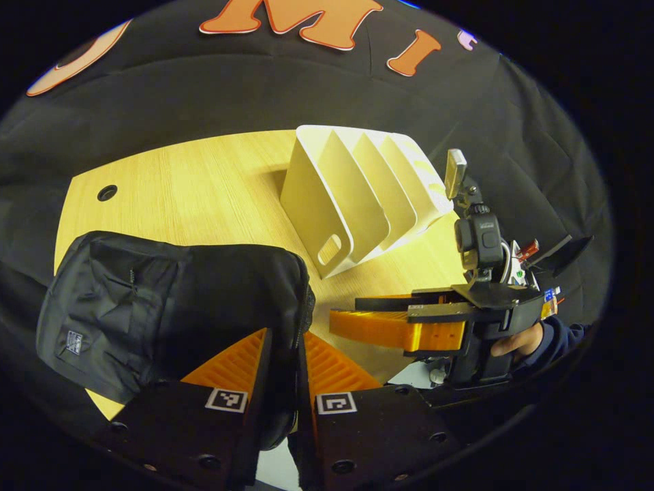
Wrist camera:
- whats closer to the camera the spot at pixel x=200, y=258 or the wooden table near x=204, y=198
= spot at pixel x=200, y=258
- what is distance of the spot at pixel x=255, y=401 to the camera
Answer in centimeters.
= 6.0
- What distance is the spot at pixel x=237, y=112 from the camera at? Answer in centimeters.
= 45.9
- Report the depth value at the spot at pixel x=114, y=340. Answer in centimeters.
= 15.3
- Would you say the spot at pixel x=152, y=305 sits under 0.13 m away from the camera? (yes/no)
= no
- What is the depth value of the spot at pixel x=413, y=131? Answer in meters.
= 0.843
